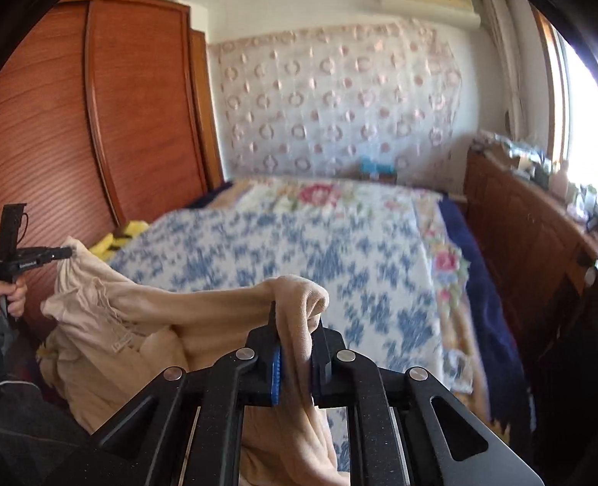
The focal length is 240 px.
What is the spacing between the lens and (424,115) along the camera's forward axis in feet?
5.20

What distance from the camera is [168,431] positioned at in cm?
3.9

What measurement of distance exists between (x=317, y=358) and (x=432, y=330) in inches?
9.68

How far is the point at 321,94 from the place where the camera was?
1775 mm

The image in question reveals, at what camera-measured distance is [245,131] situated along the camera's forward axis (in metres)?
2.14

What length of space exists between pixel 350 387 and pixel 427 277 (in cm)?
32.3

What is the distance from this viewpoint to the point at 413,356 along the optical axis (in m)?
0.22

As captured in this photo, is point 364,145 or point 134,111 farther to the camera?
point 364,145

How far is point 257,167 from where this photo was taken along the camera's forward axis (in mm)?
2318

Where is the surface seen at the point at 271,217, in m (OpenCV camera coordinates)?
(-0.062, -0.058, 0.535)

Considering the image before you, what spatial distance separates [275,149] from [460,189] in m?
1.83

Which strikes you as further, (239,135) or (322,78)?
(239,135)

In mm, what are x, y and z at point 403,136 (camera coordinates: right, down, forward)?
(913, -925, 1765)

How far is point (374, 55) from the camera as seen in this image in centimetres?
144.7

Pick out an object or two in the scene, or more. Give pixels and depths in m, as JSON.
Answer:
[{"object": "reddish wooden wardrobe", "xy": [127, 108], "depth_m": 0.759}, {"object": "blue-flowered bedspread", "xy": [318, 254], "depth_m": 0.405}]

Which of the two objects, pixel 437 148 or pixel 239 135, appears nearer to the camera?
pixel 437 148

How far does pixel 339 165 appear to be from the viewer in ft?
6.86

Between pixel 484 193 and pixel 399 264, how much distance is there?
168.5cm
